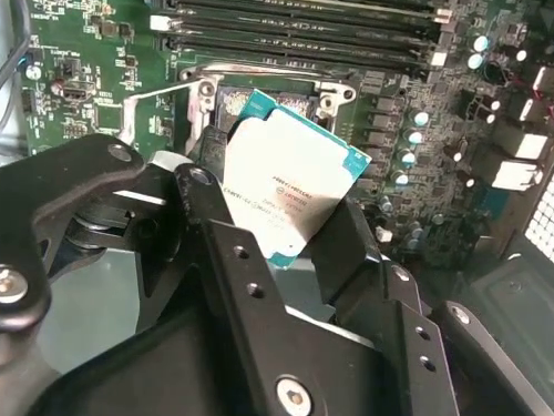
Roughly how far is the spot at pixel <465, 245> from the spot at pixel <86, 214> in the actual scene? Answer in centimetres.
28.0
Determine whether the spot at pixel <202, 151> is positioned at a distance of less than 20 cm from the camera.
Yep.
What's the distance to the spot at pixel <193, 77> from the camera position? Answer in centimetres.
24.8
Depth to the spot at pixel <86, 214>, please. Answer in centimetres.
9.8
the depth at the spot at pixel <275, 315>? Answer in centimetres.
7.6
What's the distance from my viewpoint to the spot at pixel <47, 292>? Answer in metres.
0.062
